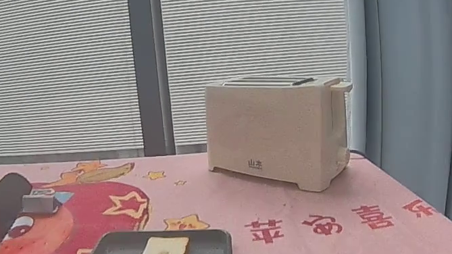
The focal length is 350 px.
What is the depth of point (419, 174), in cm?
80.4
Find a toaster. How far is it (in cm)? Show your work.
Position in the image: (281, 130)
Opposite edges: (277, 180), (278, 76)
Size in the image = sqrt((278 - 277)^2 + (180 - 76)^2) = 104 px
True size ≈ 16.4 cm
Depth = focal length * true size / size in the image = 350 * 16.4 / 104 = 55.2 cm
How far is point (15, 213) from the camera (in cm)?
47.6
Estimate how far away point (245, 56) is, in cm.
104.6
